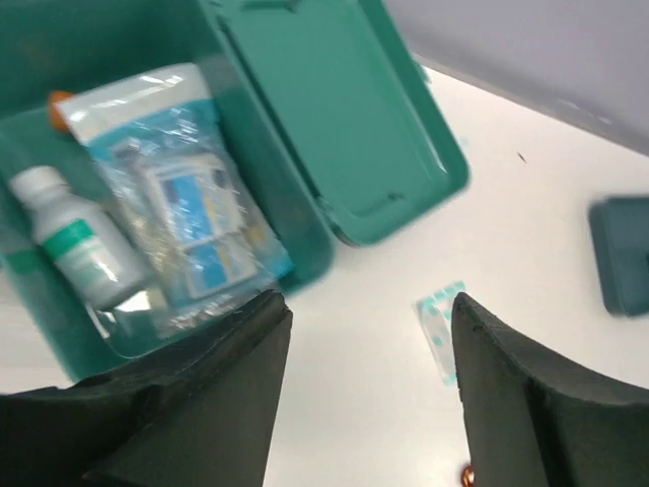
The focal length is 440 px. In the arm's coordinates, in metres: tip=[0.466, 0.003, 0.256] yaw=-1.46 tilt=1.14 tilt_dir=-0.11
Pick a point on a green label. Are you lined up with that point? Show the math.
Green label: at (67, 238)
Where the gripper would land if lowered straight down: (252, 320)
Gap right in the image: about -0.128 m
Gap up in the image: about 0.047 m
Image right, in the arm's axes = (cos(yaw), sin(yaw)) = (cos(-1.46), sin(-1.46)) = (0.111, -0.994)
Image up, in the arm's axes = (-sin(yaw), cos(yaw)) = (0.994, 0.111)
Move = gap right * image right + gap up * image up = -0.128 * (0.111, -0.994) + 0.047 * (0.994, 0.111) = (0.033, 0.132) m
New position = tip + move = (0.466, 0.003) + (0.033, 0.132) = (0.499, 0.135) m
Length of the move = sqrt(0.033^2 + 0.132^2) = 0.136 m
Lined up (within 0.02 m)? 0.136 >= 0.02, so no
